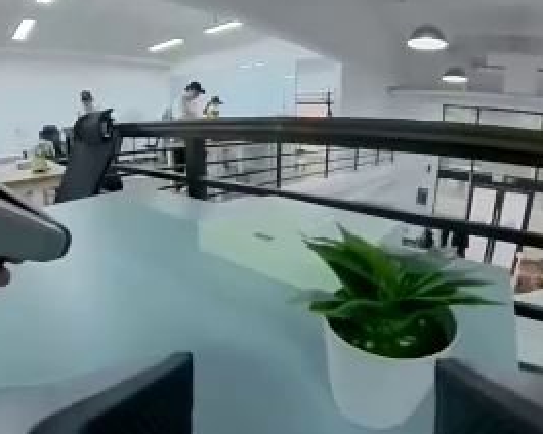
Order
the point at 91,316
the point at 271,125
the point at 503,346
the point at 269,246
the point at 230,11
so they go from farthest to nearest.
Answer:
the point at 230,11 > the point at 271,125 > the point at 269,246 > the point at 91,316 > the point at 503,346

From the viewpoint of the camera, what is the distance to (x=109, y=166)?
1294mm

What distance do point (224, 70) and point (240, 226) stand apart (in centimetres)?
683.7

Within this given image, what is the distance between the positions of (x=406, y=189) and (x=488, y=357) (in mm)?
8276

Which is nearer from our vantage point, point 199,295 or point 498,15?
point 199,295

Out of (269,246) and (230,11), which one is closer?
(269,246)

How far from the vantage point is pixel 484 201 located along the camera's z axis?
6813mm

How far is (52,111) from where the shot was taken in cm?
606.3

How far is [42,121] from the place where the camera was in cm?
598.2

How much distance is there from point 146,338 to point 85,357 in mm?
73

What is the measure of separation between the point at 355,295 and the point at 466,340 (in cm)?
20.9

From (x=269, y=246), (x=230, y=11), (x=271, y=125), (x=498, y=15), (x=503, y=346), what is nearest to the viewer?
(x=503, y=346)

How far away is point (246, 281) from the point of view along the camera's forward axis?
47.7 cm

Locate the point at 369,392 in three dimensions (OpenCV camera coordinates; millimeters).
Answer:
(71, 133, 207)

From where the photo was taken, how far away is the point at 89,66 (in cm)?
632.2

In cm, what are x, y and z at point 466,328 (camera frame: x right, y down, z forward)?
(24.5, 14.6, 33.5)

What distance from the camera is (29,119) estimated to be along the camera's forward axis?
5.76 meters

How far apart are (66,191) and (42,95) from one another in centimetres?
638.5

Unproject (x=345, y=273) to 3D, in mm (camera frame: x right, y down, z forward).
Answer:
(57, 44, 233)

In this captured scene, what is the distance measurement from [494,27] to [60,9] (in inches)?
326.38

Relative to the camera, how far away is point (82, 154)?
1.45 m

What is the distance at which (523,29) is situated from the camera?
4.01 m

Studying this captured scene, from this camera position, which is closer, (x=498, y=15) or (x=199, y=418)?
(x=199, y=418)
